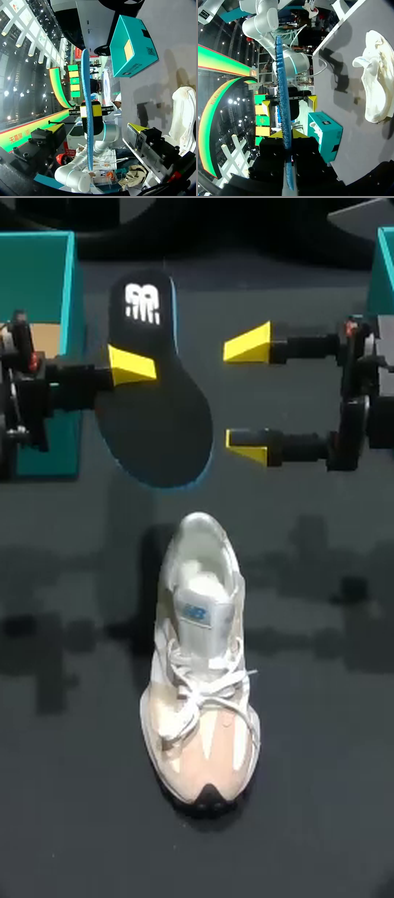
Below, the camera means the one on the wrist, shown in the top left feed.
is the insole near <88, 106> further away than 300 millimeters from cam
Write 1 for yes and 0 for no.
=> 0
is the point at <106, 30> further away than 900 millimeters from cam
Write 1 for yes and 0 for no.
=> 1
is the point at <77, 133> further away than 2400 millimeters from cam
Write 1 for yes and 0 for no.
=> 1
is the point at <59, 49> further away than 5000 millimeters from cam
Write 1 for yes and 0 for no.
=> 1
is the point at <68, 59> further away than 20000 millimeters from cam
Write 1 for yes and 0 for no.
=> 0
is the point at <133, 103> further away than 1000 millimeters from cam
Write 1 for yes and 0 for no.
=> 0
